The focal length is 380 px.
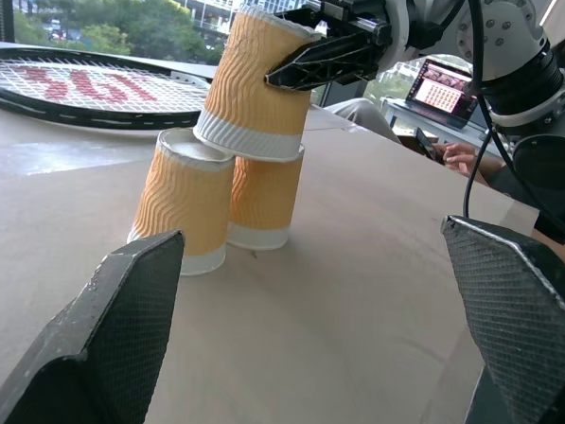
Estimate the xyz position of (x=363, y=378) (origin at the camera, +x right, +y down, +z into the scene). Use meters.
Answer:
(0.050, 0.102, 0.226)

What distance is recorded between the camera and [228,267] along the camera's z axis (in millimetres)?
279

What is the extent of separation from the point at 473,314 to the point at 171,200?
7.76 inches

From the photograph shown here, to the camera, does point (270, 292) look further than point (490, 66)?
No

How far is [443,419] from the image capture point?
8.54 inches

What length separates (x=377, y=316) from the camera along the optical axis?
0.283m

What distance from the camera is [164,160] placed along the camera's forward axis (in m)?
0.233

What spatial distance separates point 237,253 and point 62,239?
12.4cm

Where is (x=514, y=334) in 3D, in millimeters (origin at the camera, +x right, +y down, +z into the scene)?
(45, 24, 71)

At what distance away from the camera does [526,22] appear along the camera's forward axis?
11.43 inches

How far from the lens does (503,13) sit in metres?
0.286

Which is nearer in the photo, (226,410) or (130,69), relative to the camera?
(226,410)

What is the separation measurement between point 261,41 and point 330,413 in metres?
0.221

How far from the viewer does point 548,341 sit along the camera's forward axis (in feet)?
0.206

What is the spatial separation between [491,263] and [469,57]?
0.925 feet

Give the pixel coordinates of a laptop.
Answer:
(436,90)

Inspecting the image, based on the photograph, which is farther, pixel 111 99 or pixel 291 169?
pixel 111 99

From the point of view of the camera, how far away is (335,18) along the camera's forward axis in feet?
0.872
